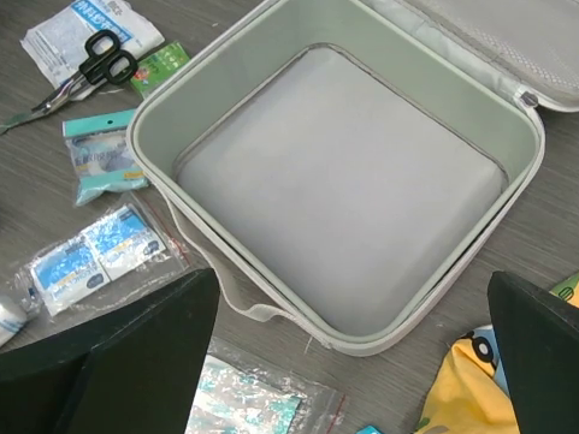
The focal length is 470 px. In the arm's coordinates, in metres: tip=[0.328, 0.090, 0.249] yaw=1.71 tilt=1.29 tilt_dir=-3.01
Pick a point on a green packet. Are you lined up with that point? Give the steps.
Green packet: at (157, 67)
Spot straight below the gripper: (350, 355)
Gap right in the image ≈ -0.186 m
Gap up in the image ≈ 0.268 m
Image right, in the arm's axes = (cos(yaw), sin(yaw)) = (cos(1.71), sin(1.71)) = (-0.139, 0.990)
Image up, in the arm's axes = (-sin(yaw), cos(yaw)) = (-0.990, -0.139)
Move = gap right × image right + gap up × image up = -0.186 × (-0.139, 0.990) + 0.268 × (-0.990, -0.139) = (-0.239, -0.221) m
Goal = tip + move = (0.328, 0.090) + (-0.239, -0.221) = (0.089, -0.131) m
Length of the move = √((-0.239)² + (-0.221)²) = 0.326 m
Lined up (within 0.02 m)? 0.326 ≥ 0.02, so no
